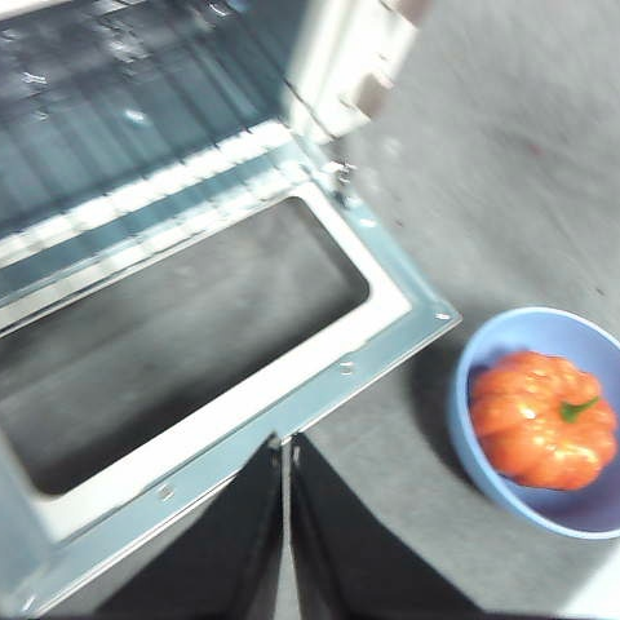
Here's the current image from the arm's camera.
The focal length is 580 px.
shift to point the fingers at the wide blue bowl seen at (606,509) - 18.7 cm right / 16.1 cm down.
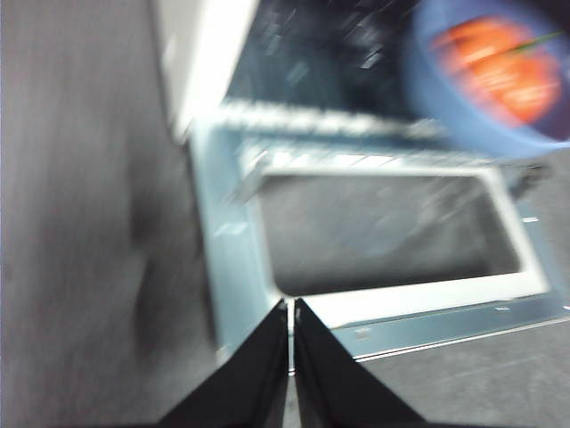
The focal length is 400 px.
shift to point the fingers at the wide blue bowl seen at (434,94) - 9.2 cm right / 5.2 cm up.
